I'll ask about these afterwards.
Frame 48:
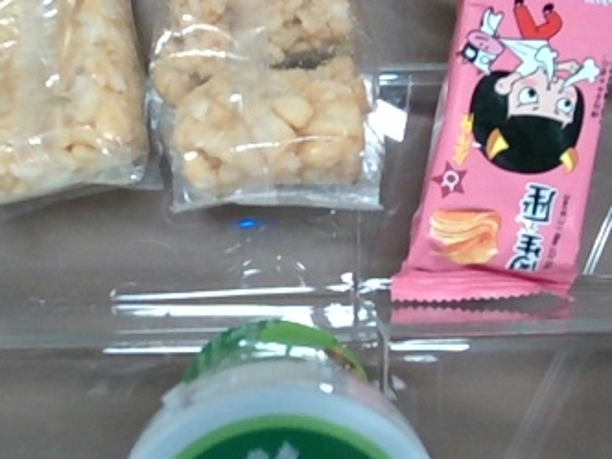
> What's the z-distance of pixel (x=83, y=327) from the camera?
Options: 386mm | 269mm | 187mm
269mm
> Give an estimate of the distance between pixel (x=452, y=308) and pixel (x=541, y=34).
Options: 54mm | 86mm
86mm
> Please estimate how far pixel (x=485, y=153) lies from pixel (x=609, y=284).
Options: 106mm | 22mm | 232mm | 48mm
106mm
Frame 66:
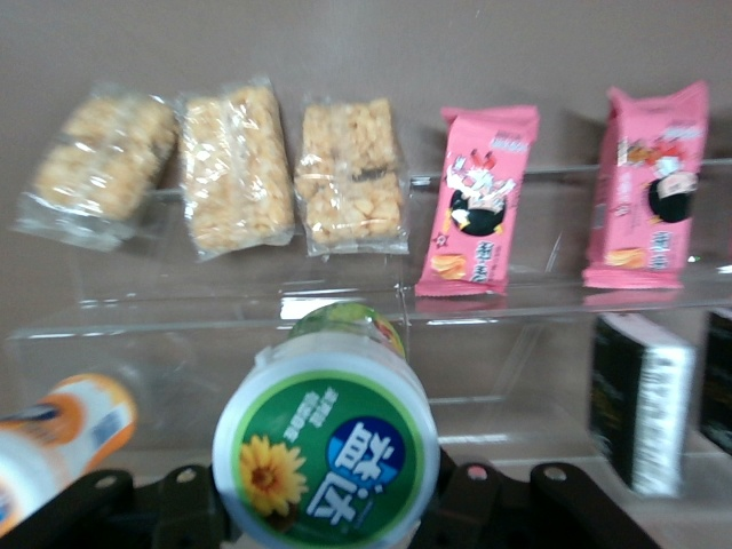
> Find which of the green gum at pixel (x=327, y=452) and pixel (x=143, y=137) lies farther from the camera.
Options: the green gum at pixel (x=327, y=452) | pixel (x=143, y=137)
pixel (x=143, y=137)
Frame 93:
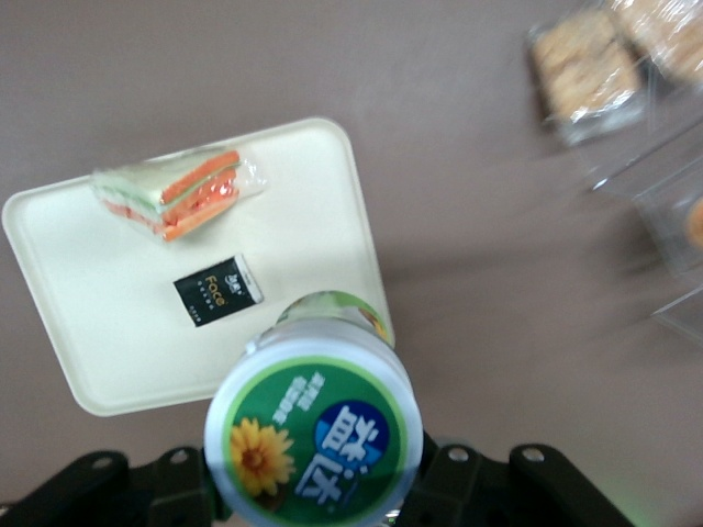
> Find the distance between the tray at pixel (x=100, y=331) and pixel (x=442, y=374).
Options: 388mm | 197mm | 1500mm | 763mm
388mm
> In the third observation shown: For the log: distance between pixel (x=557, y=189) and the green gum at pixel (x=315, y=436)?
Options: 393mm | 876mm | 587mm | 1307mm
393mm
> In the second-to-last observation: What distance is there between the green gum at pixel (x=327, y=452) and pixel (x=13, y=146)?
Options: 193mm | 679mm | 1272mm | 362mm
362mm
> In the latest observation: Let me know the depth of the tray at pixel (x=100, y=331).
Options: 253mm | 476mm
476mm
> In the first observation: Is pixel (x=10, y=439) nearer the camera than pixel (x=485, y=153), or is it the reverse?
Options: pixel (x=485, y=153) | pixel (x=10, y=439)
pixel (x=485, y=153)
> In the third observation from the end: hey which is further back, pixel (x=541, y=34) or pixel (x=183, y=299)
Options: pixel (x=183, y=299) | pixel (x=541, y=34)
pixel (x=183, y=299)
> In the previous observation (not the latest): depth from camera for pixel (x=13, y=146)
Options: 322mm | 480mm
322mm
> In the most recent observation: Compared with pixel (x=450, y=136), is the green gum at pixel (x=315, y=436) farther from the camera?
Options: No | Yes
No
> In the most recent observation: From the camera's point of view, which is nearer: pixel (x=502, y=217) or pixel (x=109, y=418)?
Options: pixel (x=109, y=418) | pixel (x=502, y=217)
pixel (x=502, y=217)
